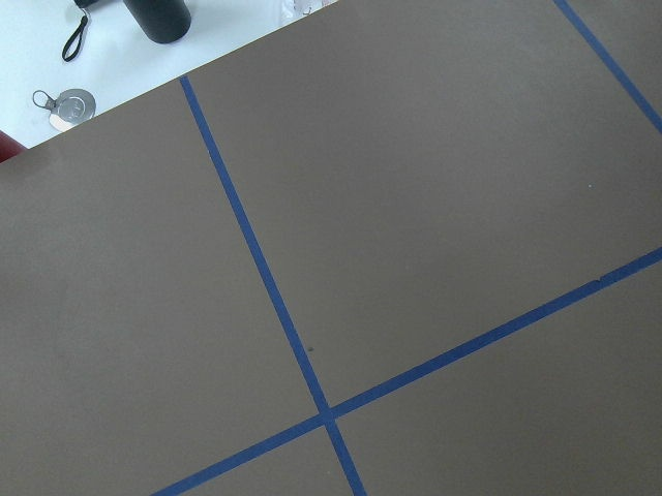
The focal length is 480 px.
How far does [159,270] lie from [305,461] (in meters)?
0.233

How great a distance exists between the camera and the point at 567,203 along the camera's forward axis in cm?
45.1

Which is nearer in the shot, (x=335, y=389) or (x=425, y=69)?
(x=335, y=389)

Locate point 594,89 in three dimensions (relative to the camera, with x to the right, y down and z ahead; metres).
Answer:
(0.263, -0.161, 0.479)

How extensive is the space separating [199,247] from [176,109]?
0.549 feet

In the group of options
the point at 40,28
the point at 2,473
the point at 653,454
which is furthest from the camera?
the point at 40,28

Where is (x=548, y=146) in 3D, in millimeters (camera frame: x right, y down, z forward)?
(213, -102, 469)

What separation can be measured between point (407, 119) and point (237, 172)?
0.607 feet

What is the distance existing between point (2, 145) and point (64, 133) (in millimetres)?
85

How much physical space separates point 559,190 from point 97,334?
469mm

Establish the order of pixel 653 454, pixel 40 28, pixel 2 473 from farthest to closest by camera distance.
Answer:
1. pixel 40 28
2. pixel 2 473
3. pixel 653 454

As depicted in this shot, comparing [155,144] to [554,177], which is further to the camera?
[155,144]

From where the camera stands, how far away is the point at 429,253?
455mm

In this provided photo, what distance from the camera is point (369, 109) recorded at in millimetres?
506

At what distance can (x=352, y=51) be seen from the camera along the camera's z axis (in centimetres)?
52.8

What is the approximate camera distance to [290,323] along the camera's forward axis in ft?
1.489

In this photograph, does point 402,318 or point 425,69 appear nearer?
point 402,318

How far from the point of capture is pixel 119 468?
0.437m

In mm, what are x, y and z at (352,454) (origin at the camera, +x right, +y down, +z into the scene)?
(18, 177, 416)

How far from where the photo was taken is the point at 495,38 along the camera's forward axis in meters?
0.509

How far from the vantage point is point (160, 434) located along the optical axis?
17.35 inches

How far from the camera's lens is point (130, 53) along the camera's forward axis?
0.694 m

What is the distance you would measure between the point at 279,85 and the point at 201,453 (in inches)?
15.03
